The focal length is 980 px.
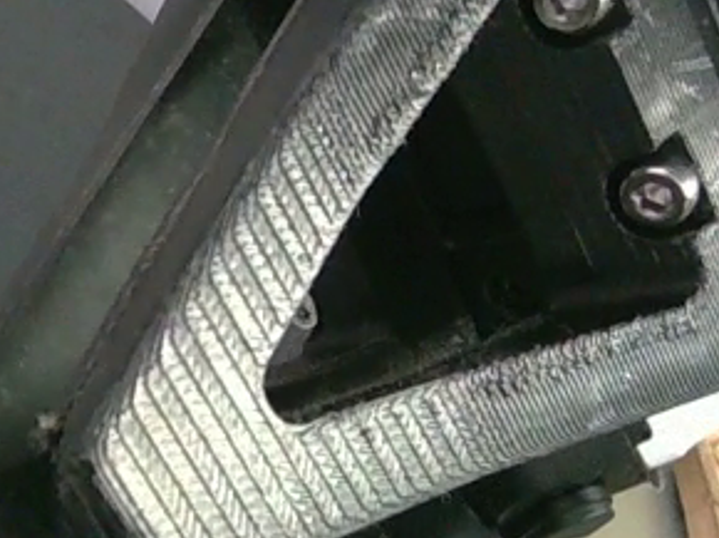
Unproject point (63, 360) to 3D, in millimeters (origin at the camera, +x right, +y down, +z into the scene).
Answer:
(-28, 9, 88)

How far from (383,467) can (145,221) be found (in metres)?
0.038

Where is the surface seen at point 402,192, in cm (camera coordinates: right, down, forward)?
(0.5, -1.0, 12.8)

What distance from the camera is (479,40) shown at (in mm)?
100

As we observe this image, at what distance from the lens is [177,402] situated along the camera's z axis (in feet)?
0.220

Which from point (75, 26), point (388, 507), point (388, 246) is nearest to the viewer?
point (388, 507)

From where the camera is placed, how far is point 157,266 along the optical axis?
0.071 meters

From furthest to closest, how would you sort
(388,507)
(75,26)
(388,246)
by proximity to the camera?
(75,26), (388,246), (388,507)

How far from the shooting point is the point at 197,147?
0.352 ft

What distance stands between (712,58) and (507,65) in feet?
0.062

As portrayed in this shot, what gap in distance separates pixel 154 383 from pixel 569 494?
0.392 metres

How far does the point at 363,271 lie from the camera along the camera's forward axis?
0.124m

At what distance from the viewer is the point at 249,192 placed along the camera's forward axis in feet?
0.236

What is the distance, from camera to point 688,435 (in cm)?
43.1

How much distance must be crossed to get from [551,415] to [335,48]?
37 millimetres

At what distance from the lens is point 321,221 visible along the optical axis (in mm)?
76

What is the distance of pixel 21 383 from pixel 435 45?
0.152 feet

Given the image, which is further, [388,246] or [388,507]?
[388,246]

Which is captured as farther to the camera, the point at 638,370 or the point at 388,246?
the point at 388,246

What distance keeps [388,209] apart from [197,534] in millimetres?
65

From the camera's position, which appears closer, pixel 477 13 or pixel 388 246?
pixel 477 13

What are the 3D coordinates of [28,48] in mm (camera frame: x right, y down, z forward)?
(-190, -128, 539)

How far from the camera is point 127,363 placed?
6.5cm
